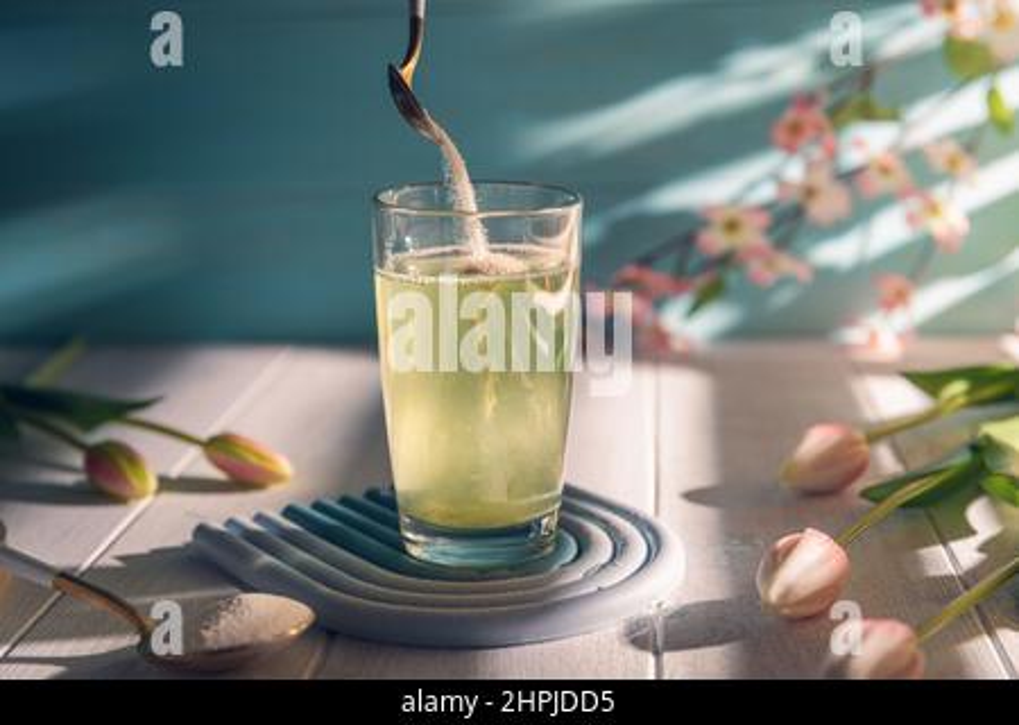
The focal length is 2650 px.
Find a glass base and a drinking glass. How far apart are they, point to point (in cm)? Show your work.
Glass base: at (478, 542), depth ~ 93.3 cm
Drinking glass: at (478, 363), depth ~ 91.4 cm
Difference across the image ~ 6.3 cm
Depth difference = 93.3 - 91.4 = 1.9 cm
Total distance = sqrt(difference across the image**2 + depth difference**2) = sqrt(6.3**2 + 1.9**2) = 6.6 cm
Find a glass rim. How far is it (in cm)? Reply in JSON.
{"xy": [481, 214], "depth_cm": 90.0}
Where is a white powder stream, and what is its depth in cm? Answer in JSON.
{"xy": [472, 207], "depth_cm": 92.7}
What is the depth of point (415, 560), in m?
0.940
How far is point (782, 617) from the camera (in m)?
0.913
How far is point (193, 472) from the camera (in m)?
1.106
